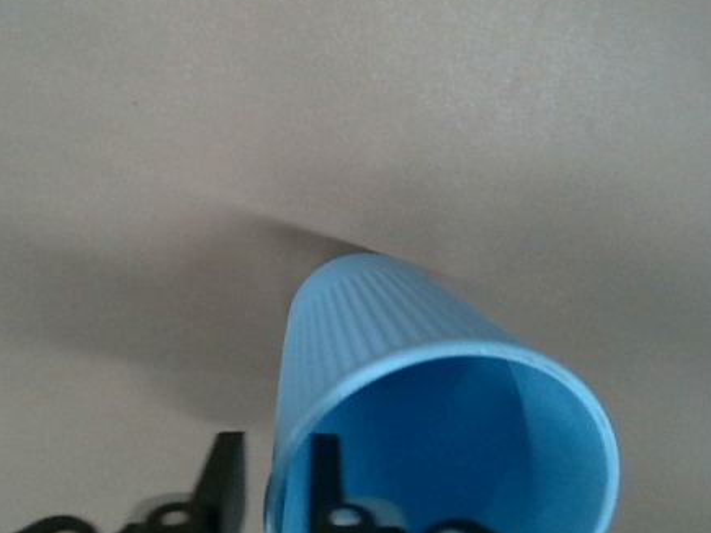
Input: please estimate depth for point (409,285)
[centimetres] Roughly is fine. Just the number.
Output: 19
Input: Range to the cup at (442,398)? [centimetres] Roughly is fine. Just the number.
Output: 22
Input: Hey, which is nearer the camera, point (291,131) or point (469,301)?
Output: point (291,131)
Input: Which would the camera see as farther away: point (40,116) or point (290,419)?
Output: point (40,116)
